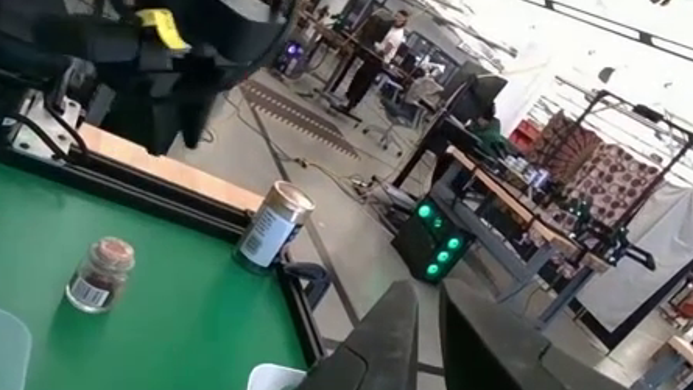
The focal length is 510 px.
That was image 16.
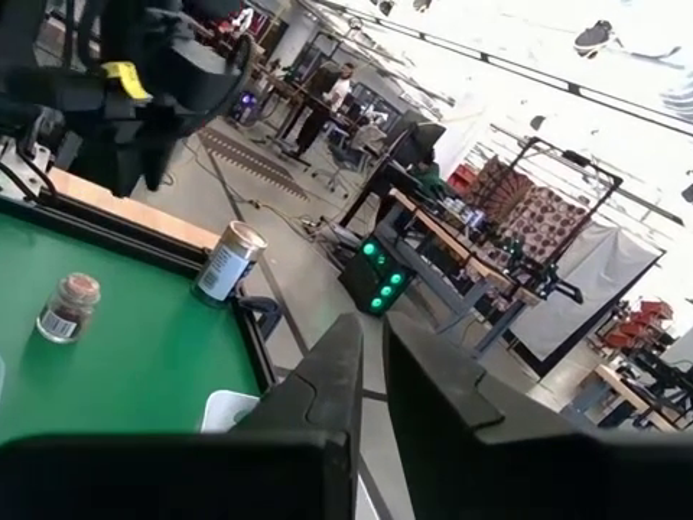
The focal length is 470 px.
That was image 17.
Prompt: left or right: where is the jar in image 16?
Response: left

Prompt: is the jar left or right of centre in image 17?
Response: left

